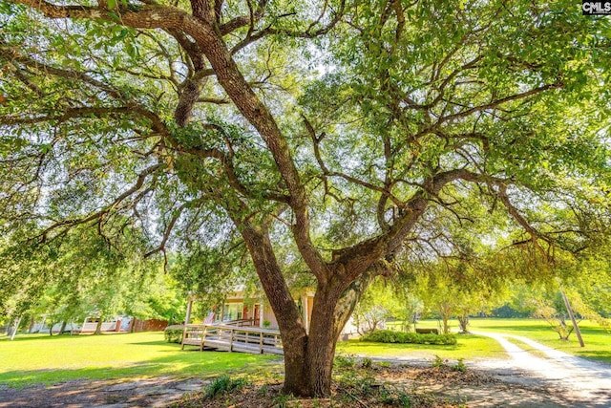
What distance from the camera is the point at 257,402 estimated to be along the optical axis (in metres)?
5.77

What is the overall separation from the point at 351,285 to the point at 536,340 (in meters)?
21.4

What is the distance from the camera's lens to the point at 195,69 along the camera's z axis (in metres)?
6.00

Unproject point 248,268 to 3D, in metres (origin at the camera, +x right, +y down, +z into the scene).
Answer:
(-1.72, 1.96, 9.09)

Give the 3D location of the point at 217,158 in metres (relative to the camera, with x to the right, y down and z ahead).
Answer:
(-1.41, -0.73, 4.80)

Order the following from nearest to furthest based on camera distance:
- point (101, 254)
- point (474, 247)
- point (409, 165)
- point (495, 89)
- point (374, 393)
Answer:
point (495, 89) < point (409, 165) < point (374, 393) < point (101, 254) < point (474, 247)

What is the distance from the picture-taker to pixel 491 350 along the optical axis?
1548cm

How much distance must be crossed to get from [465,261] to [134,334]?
31681 millimetres

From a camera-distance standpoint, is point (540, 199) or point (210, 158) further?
point (540, 199)

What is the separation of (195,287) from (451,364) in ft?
28.7

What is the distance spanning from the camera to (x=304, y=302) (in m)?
18.3

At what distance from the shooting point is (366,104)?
11.3 feet

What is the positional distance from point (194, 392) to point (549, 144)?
8.66 metres

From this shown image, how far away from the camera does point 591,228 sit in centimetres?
676

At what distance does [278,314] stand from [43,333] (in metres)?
43.1

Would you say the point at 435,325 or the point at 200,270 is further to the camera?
the point at 435,325

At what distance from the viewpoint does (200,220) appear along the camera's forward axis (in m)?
7.90

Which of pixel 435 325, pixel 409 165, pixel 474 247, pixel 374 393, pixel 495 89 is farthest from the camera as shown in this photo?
pixel 435 325

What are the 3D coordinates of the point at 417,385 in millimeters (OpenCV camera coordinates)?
(2730, 4415, 7316)

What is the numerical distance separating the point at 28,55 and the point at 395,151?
15.6ft

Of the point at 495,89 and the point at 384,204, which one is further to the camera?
the point at 384,204

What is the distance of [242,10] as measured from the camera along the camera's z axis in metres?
7.16

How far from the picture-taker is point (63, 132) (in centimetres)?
366
